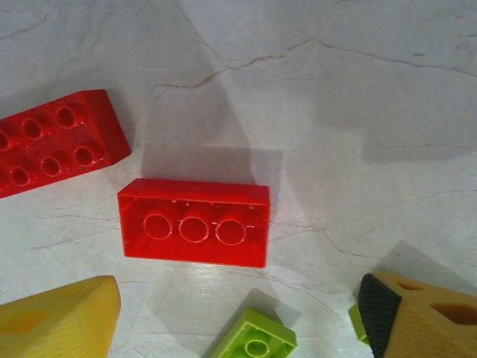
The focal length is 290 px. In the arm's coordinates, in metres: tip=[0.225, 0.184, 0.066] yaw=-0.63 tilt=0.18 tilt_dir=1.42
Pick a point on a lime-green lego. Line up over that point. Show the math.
Lime-green lego: pixel (256, 335)
Going straight down, the gripper lands at: (245, 238)
Gap right in the picture ≈ 0.004 m
Gap up in the picture ≈ -0.065 m
Picture right, in the arm's axes = (cos(yaw), sin(yaw)) = (cos(-0.63), sin(-0.63)) = (0.808, -0.589)
Picture up, in the arm's axes = (-sin(yaw), cos(yaw)) = (0.589, 0.808)
Move = gap right × picture right + gap up × picture up = 0.004 × (0.808, -0.589) + (-0.065) × (0.589, 0.808) = (-0.035, -0.055) m
Target = tip + move = (0.225, 0.184) + (-0.035, -0.055) = (0.190, 0.129) m
Length of the move = √((-0.035)² + (-0.055)²) = 0.065 m
Lined up before the move (within 0.02 m)? 0.065 ≥ 0.02, so no
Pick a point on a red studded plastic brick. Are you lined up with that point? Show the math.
Red studded plastic brick: pixel (211, 223)
Going straight down, the gripper lands at: (245, 238)
Gap right in the picture ≈ -0.015 m
Gap up in the picture ≈ 0.007 m
Picture right, in the arm's axes = (cos(yaw), sin(yaw)) = (cos(-0.63), sin(-0.63)) = (0.808, -0.589)
Picture up, in the arm's axes = (-sin(yaw), cos(yaw)) = (0.589, 0.808)
Move = gap right × picture right + gap up × picture up = -0.015 × (0.808, -0.589) + 0.007 × (0.589, 0.808) = (-0.008, 0.014) m
Target = tip + move = (0.225, 0.184) + (-0.008, 0.014) = (0.217, 0.198) m
Length of the move = √((-0.008)² + 0.014²) = 0.016 m
Lined up (within 0.02 m)? 0.016 < 0.02, so yes
